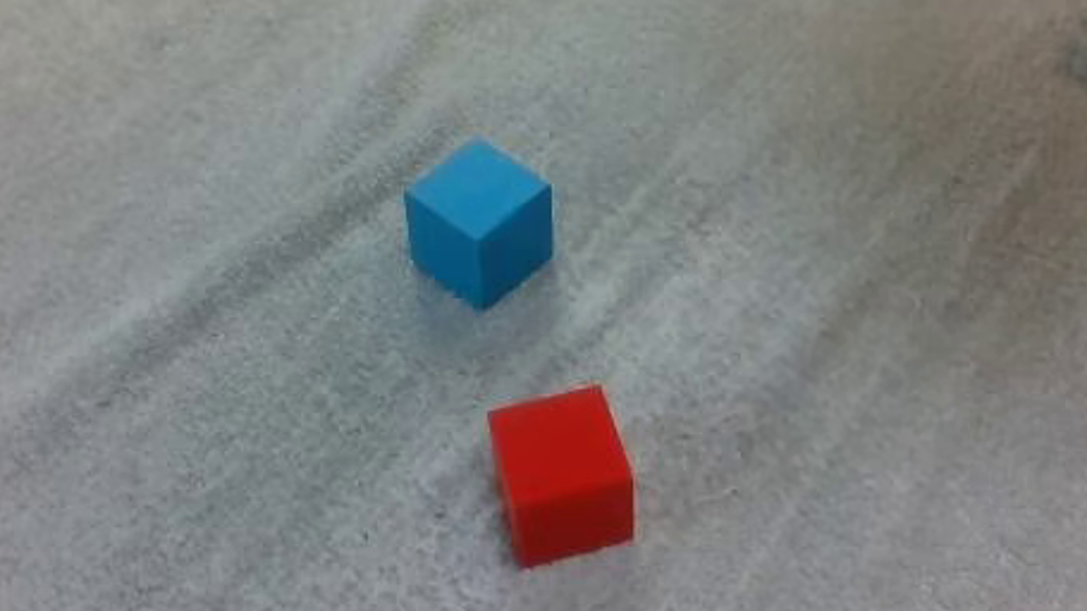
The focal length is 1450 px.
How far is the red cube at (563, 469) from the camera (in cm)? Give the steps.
Actual span ~ 5.1 cm
Edges: (546, 399), (583, 552)
Span in pixels = sqrt((583 - 546)**2 + (552 - 399)**2) = 157 px
Distance = focal length * actual span / span in pixels = 1450 * 5.1 / 157 = 47.1 cm
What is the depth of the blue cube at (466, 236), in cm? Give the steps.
Actual span ~ 5.5 cm
Edges: (429, 273), (531, 172)
Span in pixels = sqrt((531 - 429)**2 + (273 - 172)**2) = 144 px
Distance = focal length * actual span / span in pixels = 1450 * 5.5 / 144 = 55.4 cm
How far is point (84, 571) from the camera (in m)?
0.469
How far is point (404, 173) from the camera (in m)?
0.589
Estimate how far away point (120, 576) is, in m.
0.468
